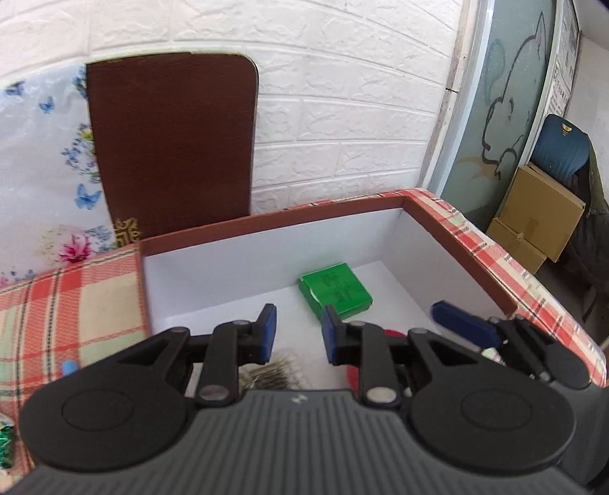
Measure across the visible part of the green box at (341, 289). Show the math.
Real size ≈ 6.3 cm
Edge pixels: (308, 303), (360, 282)
Size in the image = √((360 - 308)² + (303 - 282)²) = 56 px
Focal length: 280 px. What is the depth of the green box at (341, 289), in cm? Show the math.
Distance = focal length × real size / size in the image = 280 × 6.3 / 56 = 31.5 cm
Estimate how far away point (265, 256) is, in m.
0.27
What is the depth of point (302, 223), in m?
0.26
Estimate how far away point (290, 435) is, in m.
0.05
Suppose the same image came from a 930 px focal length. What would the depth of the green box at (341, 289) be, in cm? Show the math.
Distance = focal length × real size / size in the image = 930 × 6.3 / 56 = 104.6 cm
